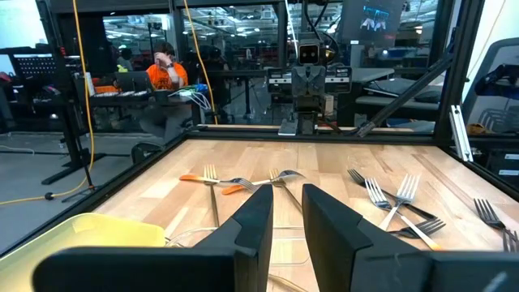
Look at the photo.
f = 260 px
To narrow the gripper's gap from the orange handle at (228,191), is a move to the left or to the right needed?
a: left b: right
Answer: a
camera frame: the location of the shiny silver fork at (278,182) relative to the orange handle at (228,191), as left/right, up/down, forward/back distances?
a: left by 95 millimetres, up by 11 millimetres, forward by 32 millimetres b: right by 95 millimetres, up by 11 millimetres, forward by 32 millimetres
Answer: b
